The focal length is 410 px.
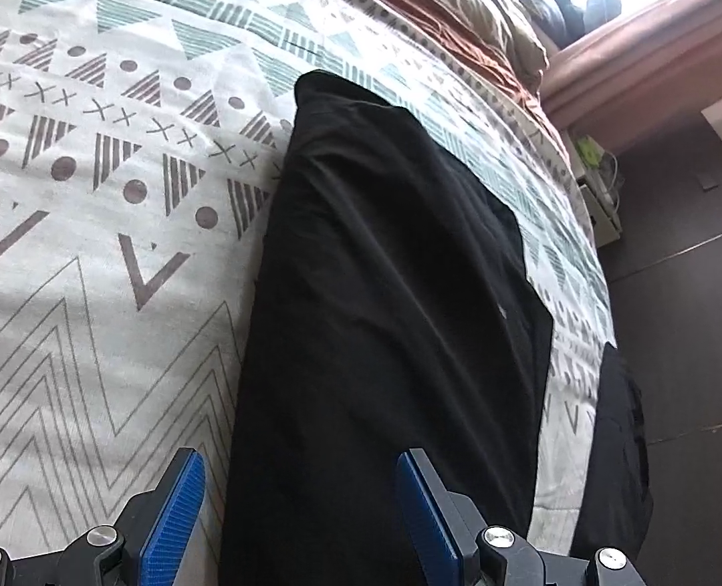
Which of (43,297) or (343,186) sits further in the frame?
(343,186)

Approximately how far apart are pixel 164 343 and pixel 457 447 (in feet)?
0.518

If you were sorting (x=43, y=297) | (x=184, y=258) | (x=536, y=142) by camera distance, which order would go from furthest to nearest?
(x=536, y=142) → (x=184, y=258) → (x=43, y=297)

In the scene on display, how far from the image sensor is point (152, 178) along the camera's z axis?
20.8cm

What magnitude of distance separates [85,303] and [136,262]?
3.5 centimetres

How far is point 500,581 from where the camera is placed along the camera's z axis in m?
0.061

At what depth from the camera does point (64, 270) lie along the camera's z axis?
156 mm

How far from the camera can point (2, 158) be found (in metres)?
0.149

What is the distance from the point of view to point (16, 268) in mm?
140

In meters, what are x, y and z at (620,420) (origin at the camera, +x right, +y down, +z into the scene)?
(0.400, 0.171, 0.507)

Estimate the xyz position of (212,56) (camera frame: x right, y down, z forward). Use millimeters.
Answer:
(-115, -206, 290)

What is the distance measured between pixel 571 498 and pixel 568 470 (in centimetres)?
3.4

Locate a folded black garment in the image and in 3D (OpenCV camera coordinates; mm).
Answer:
(395, 346), at (17, 25, 196)

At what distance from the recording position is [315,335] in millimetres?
179

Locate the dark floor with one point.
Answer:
(709, 319)

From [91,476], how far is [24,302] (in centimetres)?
8.5

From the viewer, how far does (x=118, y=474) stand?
5.48 inches

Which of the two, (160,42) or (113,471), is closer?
(113,471)

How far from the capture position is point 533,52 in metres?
0.981
